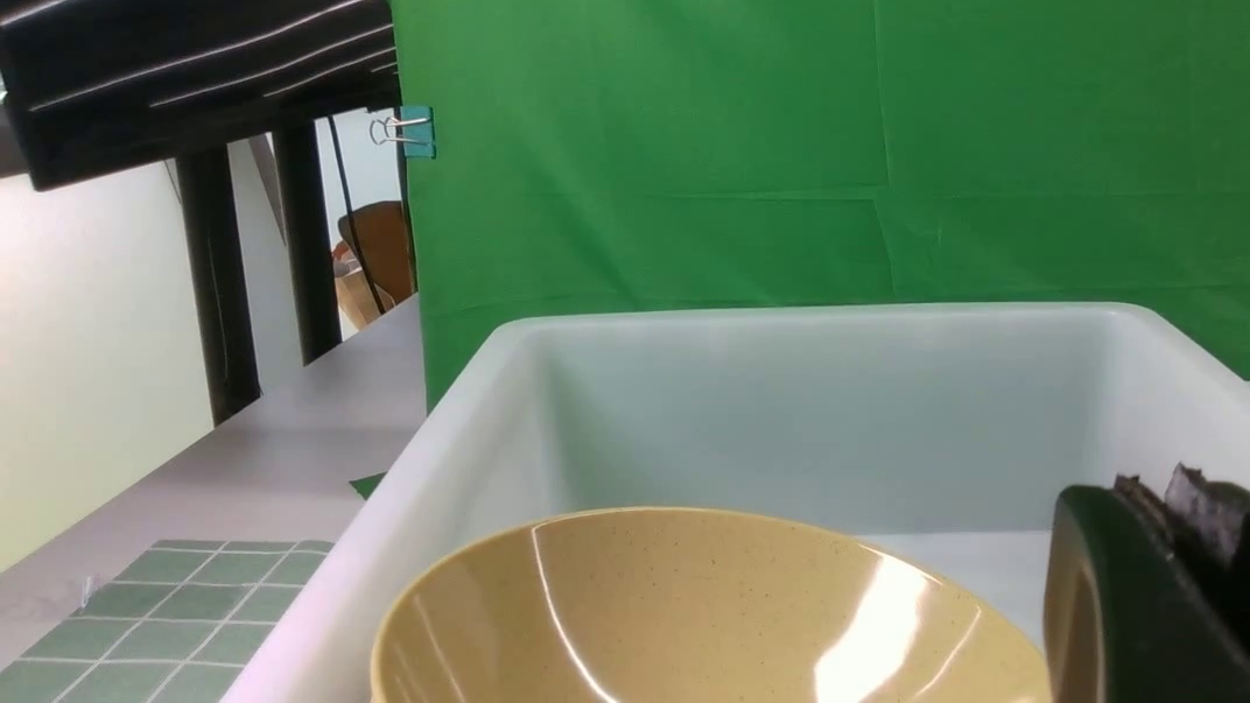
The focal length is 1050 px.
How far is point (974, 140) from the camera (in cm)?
65.8
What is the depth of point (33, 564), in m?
0.71
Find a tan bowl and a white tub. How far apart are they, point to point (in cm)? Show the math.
Tan bowl: at (634, 605), depth ≈ 42.8 cm
White tub: at (899, 424), depth ≈ 66.7 cm
Gap across the image ≈ 14.8 cm
Depth gap = 66.7 − 42.8 = 23.9 cm
Distance = √(gap across the image² + depth gap²) = √(14.8² + 23.9²) = 28.1 cm
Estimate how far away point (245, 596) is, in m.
0.67
